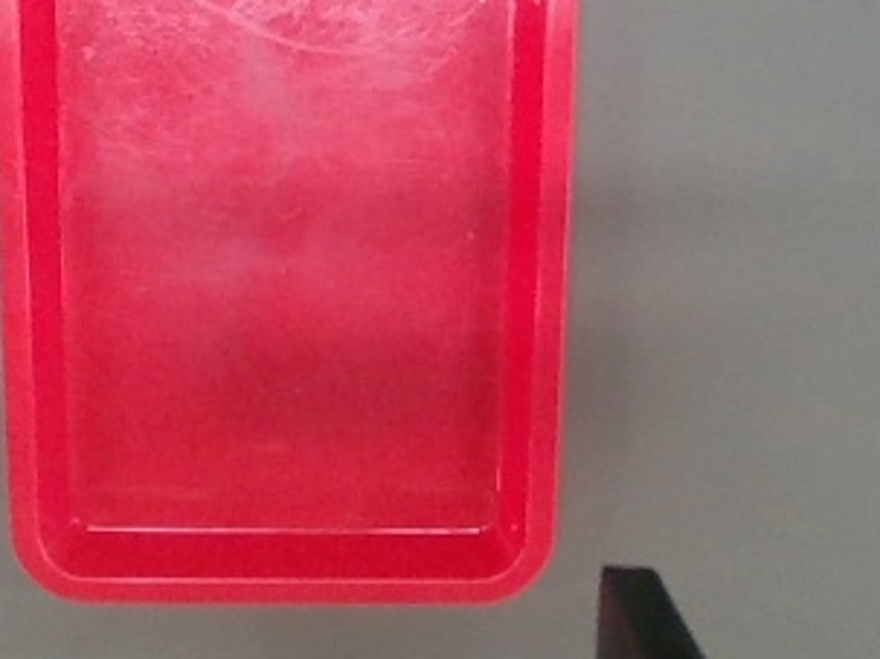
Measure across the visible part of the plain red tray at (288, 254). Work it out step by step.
Actual span ≈ 26.5 cm
Edges: (1, 256), (567, 256)
Apparent span = 567 − 1 = 566 px
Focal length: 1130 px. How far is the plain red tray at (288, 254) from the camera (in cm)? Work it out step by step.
Distance from the camera = focal length × actual span / apparent span = 1130 × 26.5 / 566 = 52.9 cm
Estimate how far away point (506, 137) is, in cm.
54.4
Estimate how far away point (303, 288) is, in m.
0.555
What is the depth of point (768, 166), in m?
0.547
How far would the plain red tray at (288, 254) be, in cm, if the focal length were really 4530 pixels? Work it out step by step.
Distance from the camera = focal length × actual span / apparent span = 4530 × 26.5 / 566 = 212.1 cm
